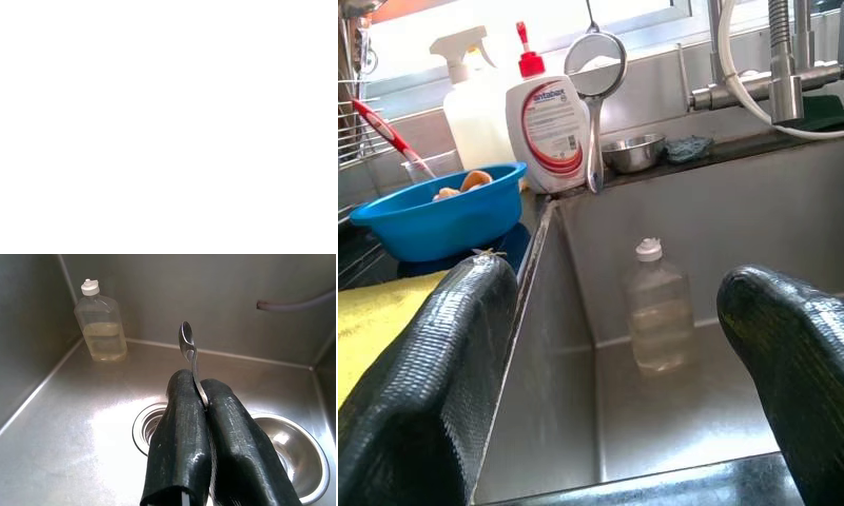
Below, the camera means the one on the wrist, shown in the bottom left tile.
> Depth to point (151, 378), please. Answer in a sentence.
I'd estimate 43.1 cm.
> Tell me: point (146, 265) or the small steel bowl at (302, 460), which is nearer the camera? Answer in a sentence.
The small steel bowl at (302, 460) sits closer.
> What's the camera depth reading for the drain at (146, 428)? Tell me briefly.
Somewhere near 35.9 cm.
